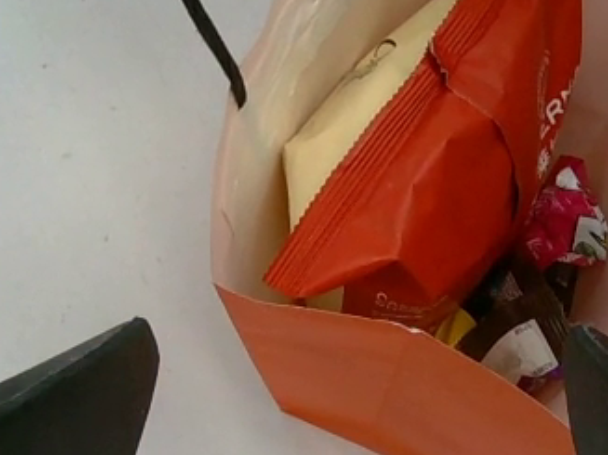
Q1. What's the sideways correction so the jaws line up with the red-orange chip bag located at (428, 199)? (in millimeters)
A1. right 18

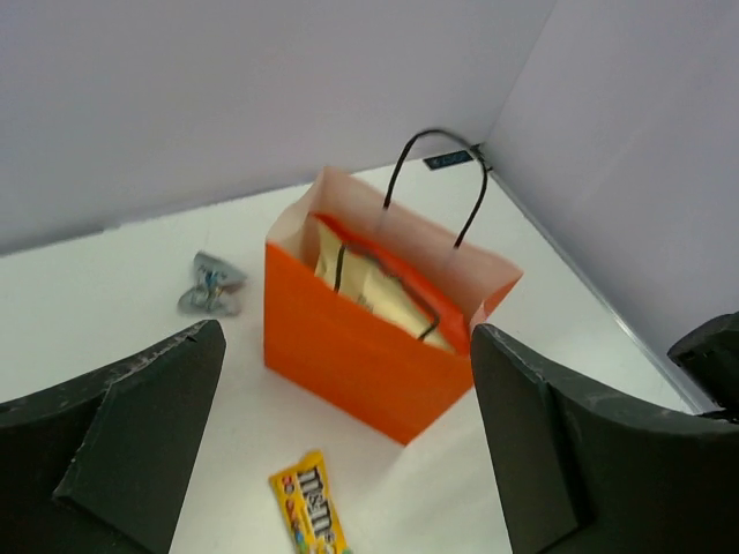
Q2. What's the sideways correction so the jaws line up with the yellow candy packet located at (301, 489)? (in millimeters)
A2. left 60

